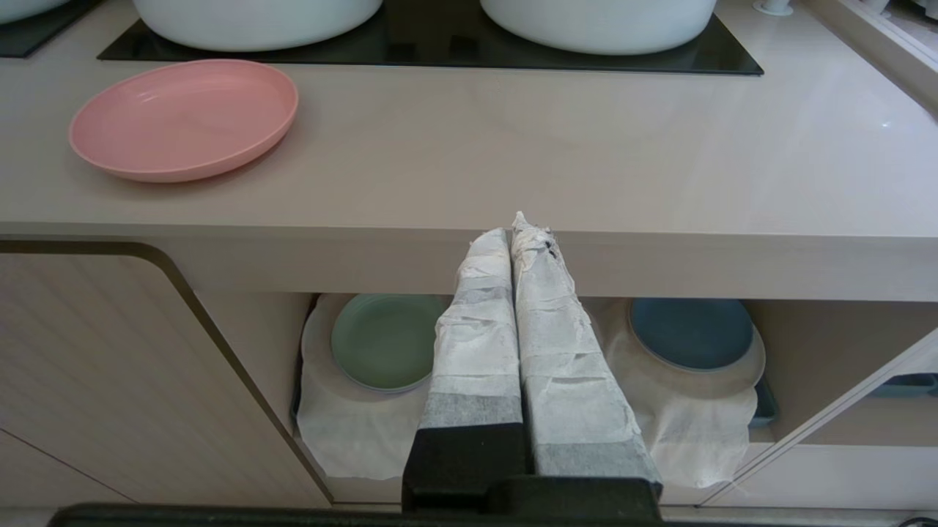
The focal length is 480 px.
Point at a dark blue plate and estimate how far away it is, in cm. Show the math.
Pixel: (692, 334)
Opposite edges: (635, 333), (753, 335)
Apparent span = sqrt((753 - 635)^2 + (335 - 333)^2) = 118 px
True span: about 19.5 cm
Depth = focal length * true span / apparent span = 480 * 19.5 / 118 = 79.3 cm
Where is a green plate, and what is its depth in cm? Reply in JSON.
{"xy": [385, 340], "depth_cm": 81.1}
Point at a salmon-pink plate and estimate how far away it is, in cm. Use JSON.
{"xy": [183, 119], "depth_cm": 47.2}
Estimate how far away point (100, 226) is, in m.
0.38
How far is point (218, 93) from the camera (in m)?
0.51
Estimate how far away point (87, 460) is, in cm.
79.0
